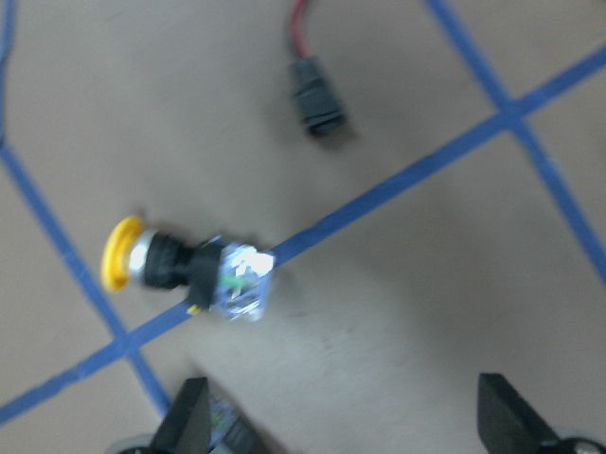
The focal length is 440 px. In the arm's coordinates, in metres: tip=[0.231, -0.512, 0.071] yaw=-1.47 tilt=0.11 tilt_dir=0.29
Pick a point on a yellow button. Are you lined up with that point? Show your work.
Yellow button: at (190, 270)
Where the gripper would land: (333, 334)
Gap right in the picture ≈ -0.067 m
Gap up in the picture ≈ 0.039 m
Picture right, in the arm's axes = (cos(yaw), sin(yaw)) = (cos(-1.47), sin(-1.47)) = (0.101, -0.995)
Picture up, in the arm's axes = (-sin(yaw), cos(yaw)) = (0.995, 0.101)
Move = gap right · picture right + gap up · picture up = -0.067 · (0.101, -0.995) + 0.039 · (0.995, 0.101) = (0.032, 0.071) m
Goal = tip + move = (0.231, -0.512) + (0.032, 0.071) = (0.263, -0.441) m
Length of the move = √(0.032² + 0.071²) = 0.078 m
Lined up (within 0.02 m)? 0.078 ≥ 0.02, so no
